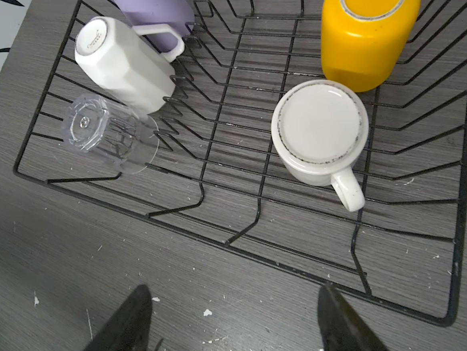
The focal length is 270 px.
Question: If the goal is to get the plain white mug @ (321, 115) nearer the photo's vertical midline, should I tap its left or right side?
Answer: right

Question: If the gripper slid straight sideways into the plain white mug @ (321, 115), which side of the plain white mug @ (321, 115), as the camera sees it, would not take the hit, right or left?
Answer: right

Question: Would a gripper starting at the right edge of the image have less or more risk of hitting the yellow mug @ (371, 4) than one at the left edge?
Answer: more

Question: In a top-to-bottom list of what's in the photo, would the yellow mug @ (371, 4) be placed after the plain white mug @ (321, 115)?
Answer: no

